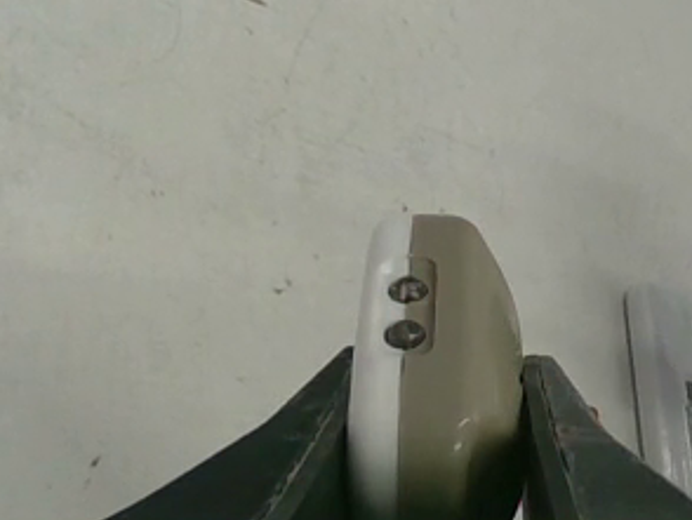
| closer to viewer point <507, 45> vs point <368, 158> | point <368, 158> |
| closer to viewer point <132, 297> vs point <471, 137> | point <132, 297> |
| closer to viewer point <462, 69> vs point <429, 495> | point <429, 495> |
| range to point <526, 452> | 11.3 cm |
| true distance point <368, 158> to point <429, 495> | 32.6 cm |
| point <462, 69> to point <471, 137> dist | 4.0 cm |
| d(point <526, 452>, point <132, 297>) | 24.1 cm |
